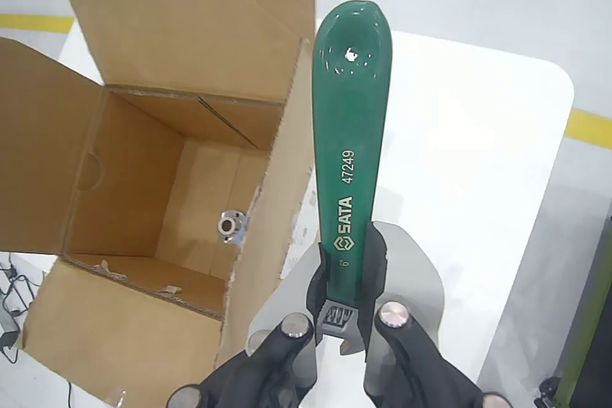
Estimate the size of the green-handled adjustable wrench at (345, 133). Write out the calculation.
Actual size ~ 12.2 cm
Opposite edges: (330, 333), (356, 0)
Size in pixels = sqrt((356 - 330)**2 + (333 - 0)**2) = 334 px
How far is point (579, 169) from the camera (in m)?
0.961
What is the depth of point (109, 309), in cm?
33.4
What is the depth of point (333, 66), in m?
0.082
